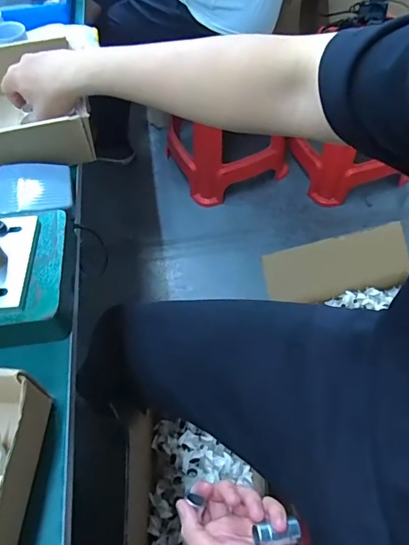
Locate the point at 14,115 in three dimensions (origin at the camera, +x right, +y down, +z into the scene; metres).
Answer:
(-0.257, -0.214, 0.542)

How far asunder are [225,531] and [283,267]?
2.412ft

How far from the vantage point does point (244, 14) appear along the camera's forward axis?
0.936 metres

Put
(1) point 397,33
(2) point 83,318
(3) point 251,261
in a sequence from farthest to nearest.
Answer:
(3) point 251,261 → (2) point 83,318 → (1) point 397,33

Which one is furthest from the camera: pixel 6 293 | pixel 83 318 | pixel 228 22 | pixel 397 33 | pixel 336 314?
pixel 83 318

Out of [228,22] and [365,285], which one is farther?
[365,285]

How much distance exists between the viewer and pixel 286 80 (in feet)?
1.179

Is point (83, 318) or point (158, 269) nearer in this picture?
point (83, 318)

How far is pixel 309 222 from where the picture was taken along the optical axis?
1366 millimetres

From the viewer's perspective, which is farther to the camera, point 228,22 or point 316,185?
point 316,185

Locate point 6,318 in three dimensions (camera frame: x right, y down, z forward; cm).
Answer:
(-17.0, 3.8, 36.1)

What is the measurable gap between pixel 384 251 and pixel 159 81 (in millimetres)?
861

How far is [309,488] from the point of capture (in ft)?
1.477

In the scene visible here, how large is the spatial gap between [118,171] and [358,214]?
82.7 centimetres

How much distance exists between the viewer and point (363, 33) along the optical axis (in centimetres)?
30.7

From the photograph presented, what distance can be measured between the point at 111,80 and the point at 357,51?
0.247 m

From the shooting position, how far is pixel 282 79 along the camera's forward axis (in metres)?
0.360

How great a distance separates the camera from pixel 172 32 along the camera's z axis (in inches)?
38.96

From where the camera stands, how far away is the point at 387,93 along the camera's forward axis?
0.274 m

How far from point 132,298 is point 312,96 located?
0.912 metres

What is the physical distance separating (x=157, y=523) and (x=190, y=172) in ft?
3.217

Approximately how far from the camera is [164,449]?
943 millimetres

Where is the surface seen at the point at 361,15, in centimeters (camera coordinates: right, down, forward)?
(44.1, -72.8, 112.0)
